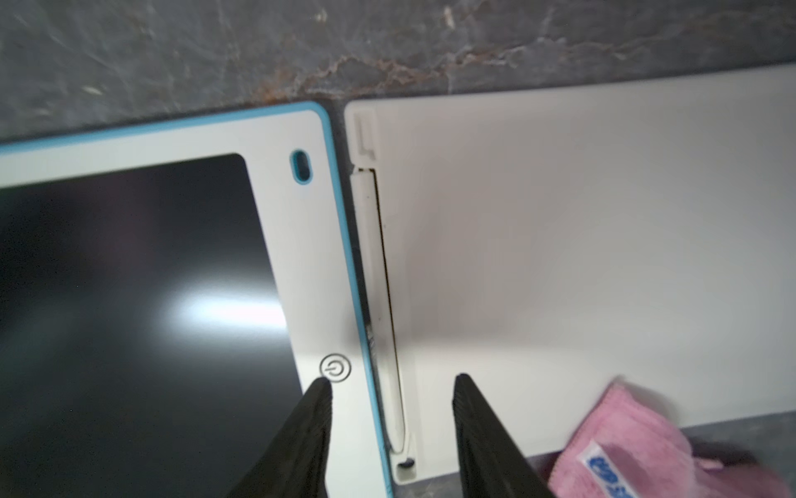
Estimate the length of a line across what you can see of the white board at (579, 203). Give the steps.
Actual size: about 12.4 cm
Opposite edges: (570, 88), (596, 400)
Apparent size = sqrt((596 - 570)^2 + (400 - 88)^2) = 313 px
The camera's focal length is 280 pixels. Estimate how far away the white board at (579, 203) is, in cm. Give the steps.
Distance from the camera = focal length * actual size / apparent size = 280 * 12.4 / 313 = 11.1 cm
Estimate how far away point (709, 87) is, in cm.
9.7
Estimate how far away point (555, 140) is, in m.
0.097
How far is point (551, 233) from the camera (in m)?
0.105
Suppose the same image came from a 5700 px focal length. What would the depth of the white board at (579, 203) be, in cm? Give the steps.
Distance from the camera = focal length * actual size / apparent size = 5700 * 12.4 / 313 = 225.8 cm
